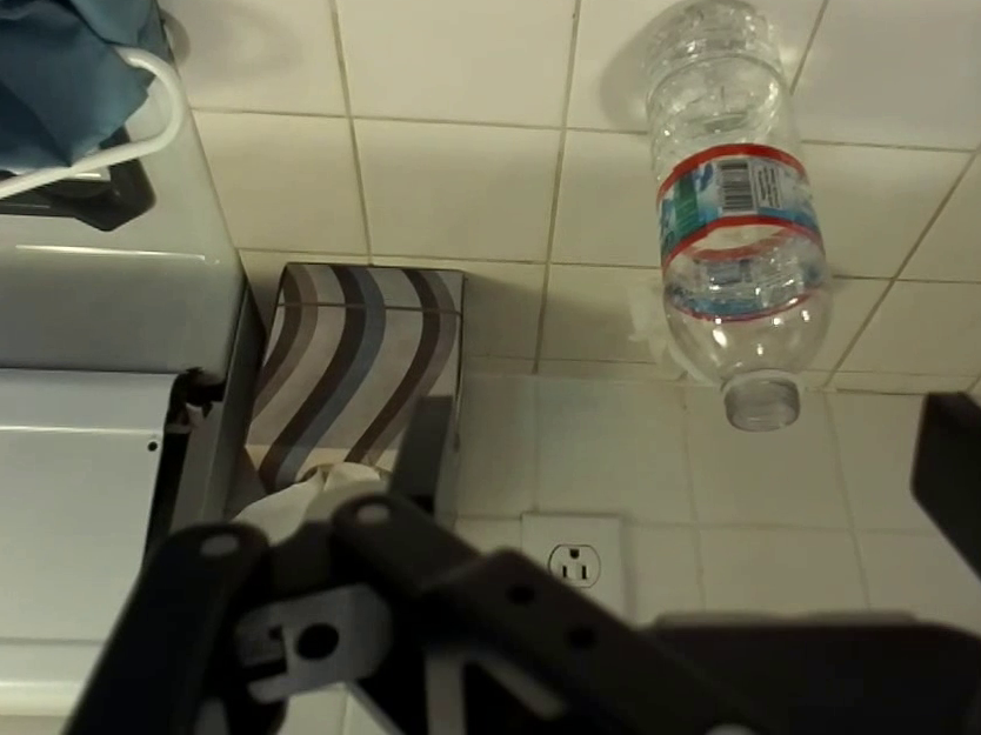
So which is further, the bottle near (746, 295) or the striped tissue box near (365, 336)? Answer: My answer is the striped tissue box.
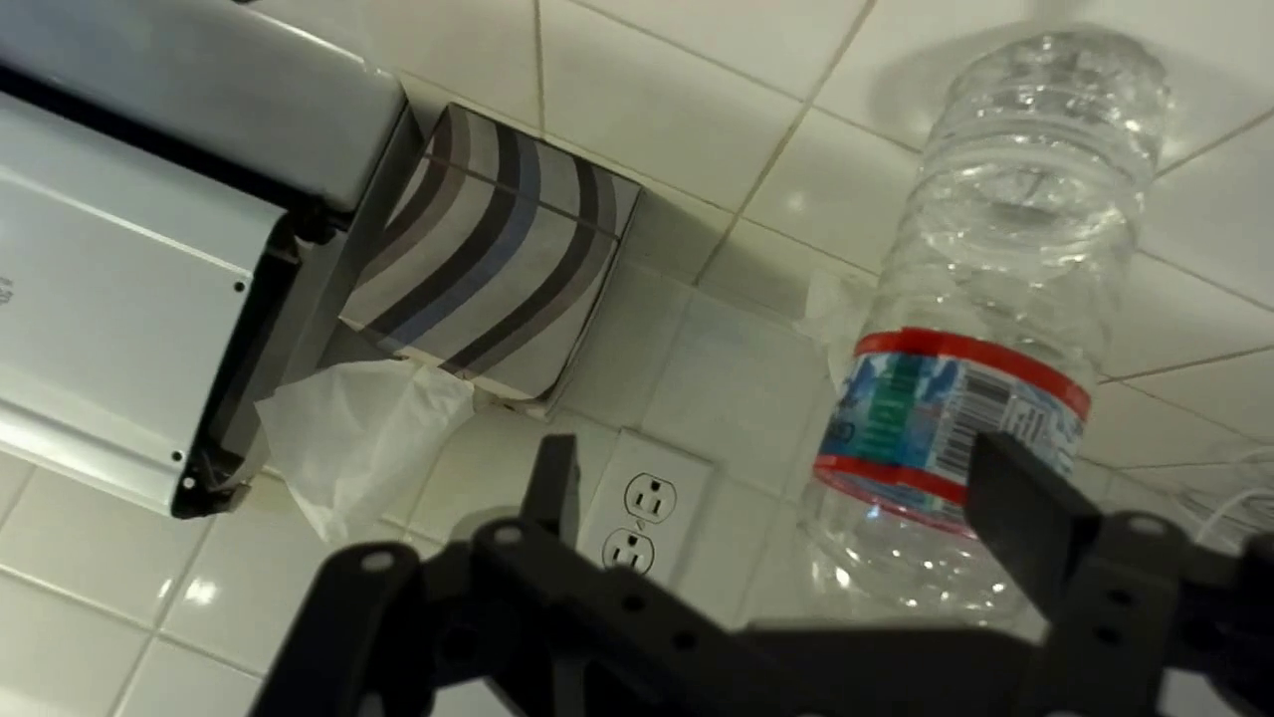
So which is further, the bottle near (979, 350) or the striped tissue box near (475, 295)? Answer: My answer is the striped tissue box.
